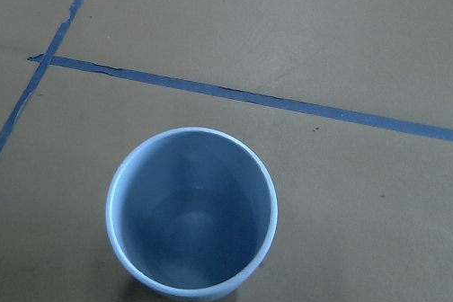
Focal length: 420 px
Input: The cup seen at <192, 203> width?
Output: I'd estimate 76 millimetres.
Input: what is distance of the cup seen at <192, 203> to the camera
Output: It's 267 millimetres away.
